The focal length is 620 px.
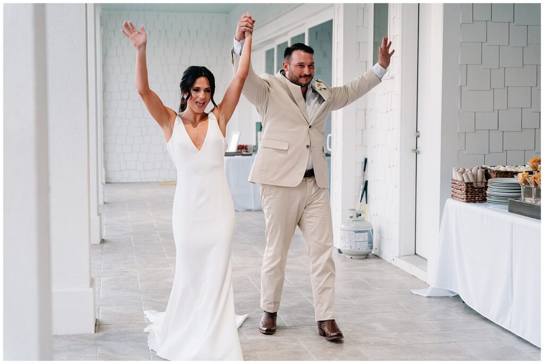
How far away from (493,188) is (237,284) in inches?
82.7

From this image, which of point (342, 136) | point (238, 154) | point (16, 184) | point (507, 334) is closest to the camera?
point (16, 184)

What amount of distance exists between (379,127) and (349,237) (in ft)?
3.63

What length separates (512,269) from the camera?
362cm

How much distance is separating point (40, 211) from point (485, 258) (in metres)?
3.04

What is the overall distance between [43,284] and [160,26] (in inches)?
505

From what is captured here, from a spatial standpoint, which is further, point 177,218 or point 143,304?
point 143,304

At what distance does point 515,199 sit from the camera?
12.3ft

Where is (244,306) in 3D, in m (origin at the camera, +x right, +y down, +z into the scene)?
(-0.19, 0.86, 4.31)

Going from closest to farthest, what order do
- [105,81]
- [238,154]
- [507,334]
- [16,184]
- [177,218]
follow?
[16,184], [177,218], [507,334], [238,154], [105,81]

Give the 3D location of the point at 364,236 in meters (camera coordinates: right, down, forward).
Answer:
(0.87, 0.51, 5.86)

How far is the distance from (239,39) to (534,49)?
2.69 metres

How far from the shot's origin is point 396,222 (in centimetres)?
563

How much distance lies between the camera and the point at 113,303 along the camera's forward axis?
4.36m

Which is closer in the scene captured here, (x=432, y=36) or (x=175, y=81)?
(x=432, y=36)

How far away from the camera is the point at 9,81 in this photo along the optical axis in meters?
1.55

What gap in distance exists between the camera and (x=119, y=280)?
16.7ft

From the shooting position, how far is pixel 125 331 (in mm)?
3719

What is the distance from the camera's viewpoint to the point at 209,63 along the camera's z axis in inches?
552

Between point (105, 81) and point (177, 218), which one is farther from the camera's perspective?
point (105, 81)

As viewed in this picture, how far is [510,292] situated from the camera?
3.65 m

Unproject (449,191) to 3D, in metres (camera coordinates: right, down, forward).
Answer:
(1.35, 0.07, 4.75)

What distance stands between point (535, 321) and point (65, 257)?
266cm
